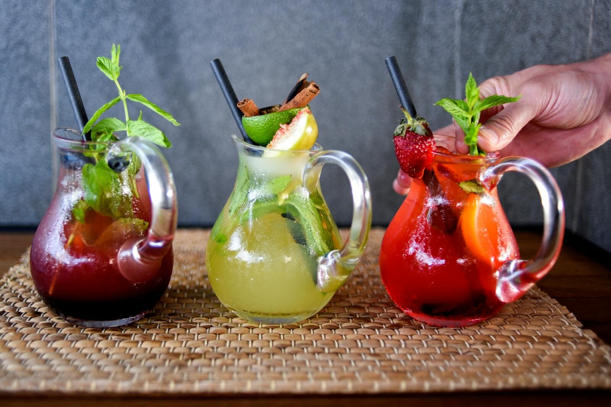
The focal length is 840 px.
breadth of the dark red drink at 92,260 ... 94 mm
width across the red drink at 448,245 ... 103 mm
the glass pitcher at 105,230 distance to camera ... 622 mm
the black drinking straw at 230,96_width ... 9 mm
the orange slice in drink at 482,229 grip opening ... 32 mm
